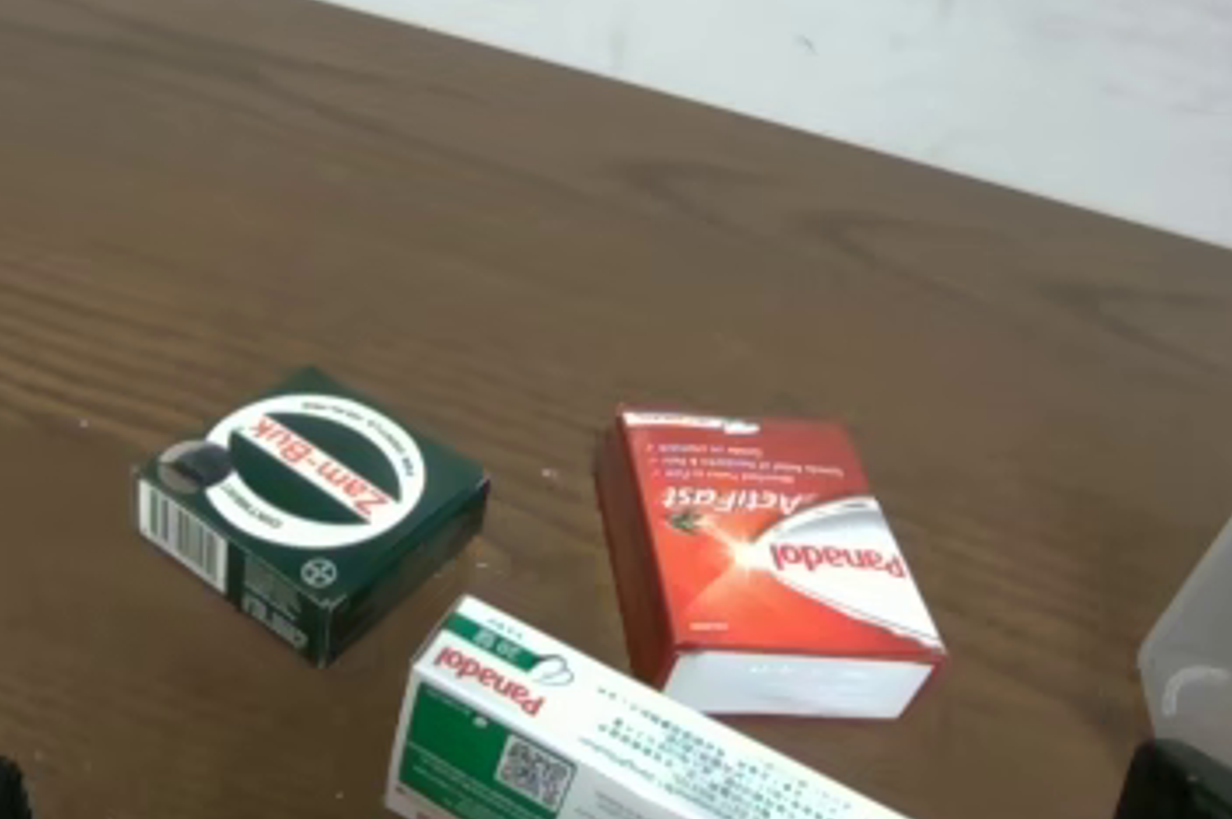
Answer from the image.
If you had to point to where the green square box located at 309,505 isn't, would you point right or left of centre? Return JSON. -> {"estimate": "right"}
Would the green square box located at 309,505 have to move rightward in the picture to reach its centre? Return JSON. -> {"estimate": "yes"}
